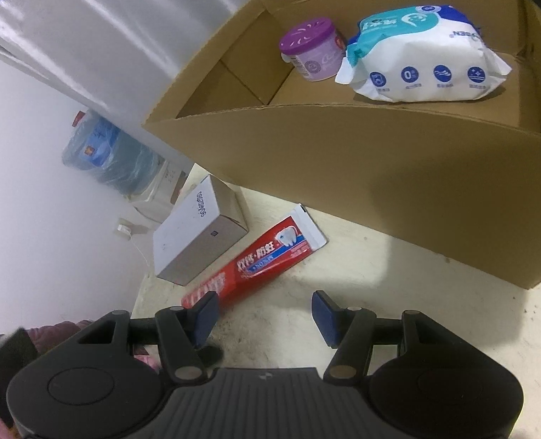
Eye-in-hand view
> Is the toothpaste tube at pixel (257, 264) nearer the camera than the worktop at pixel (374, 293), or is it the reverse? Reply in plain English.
The worktop.
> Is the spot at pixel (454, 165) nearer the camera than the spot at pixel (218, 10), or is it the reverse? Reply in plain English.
The spot at pixel (454, 165).
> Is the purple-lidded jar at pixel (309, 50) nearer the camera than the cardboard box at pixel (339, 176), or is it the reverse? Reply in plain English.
The cardboard box.
